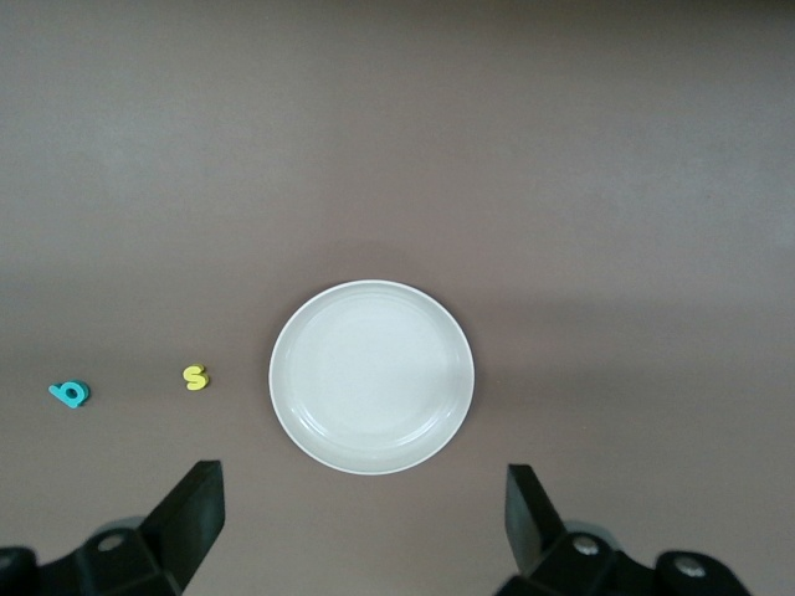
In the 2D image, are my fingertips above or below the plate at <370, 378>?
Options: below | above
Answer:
below
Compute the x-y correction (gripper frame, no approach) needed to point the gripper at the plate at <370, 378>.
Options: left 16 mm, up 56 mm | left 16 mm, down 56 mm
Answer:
left 16 mm, down 56 mm
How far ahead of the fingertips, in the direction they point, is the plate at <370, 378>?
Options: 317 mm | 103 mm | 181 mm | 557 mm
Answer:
317 mm
